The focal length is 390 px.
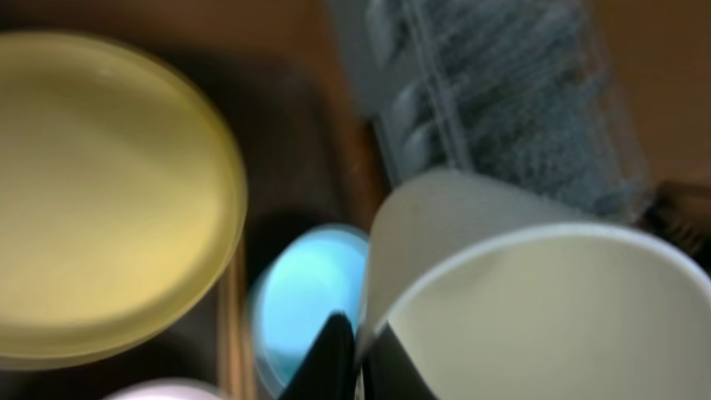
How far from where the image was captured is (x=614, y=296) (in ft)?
0.380

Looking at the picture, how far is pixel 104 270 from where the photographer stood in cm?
23.0

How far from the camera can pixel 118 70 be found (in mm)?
257

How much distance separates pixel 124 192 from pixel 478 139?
271 mm

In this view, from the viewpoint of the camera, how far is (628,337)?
0.113 m

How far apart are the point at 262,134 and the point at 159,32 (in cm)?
10.6

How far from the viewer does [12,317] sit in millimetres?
200

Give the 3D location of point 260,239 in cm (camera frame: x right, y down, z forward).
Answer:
(-7.5, 3.1, 30.3)

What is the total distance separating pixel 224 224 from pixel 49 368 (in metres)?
0.124

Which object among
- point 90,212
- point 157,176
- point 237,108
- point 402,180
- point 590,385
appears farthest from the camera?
point 402,180

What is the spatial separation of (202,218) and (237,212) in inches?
0.98

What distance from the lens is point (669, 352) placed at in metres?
0.105

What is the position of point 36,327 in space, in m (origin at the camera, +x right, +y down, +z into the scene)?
(-0.173, 0.069, 0.205)

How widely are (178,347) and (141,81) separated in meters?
0.183

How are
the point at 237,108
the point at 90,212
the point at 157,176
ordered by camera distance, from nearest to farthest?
1. the point at 90,212
2. the point at 157,176
3. the point at 237,108

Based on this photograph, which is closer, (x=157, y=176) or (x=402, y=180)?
(x=157, y=176)

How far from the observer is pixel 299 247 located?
0.278 metres

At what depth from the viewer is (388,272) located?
0.302 feet

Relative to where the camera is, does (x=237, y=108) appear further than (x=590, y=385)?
Yes

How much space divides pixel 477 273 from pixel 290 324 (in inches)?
7.66

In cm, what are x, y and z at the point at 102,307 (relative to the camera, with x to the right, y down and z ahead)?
(-15.1, 6.4, 22.6)

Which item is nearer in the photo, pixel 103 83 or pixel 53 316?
pixel 53 316

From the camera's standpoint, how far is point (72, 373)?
0.212m
